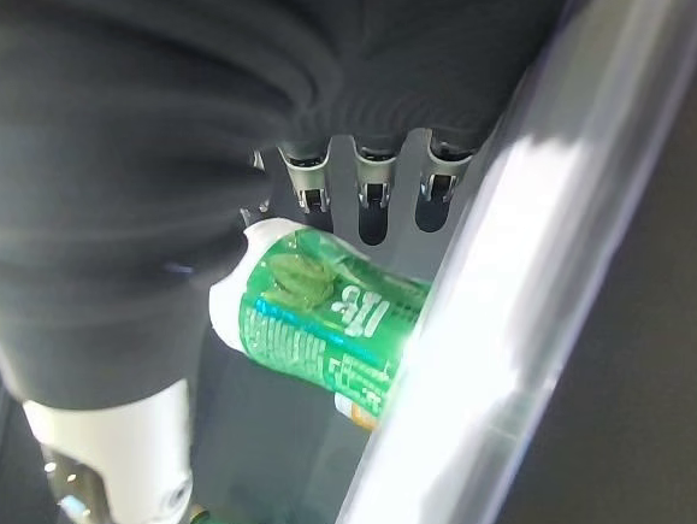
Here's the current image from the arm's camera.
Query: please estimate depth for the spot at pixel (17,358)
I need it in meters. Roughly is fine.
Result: 0.06
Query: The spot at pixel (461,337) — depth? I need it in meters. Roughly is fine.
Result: 0.08
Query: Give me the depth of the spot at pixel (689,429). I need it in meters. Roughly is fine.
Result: 0.09
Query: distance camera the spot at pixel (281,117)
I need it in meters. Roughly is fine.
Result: 0.07
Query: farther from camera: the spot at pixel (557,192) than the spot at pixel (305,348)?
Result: No
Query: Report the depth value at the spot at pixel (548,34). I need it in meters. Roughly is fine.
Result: 0.07
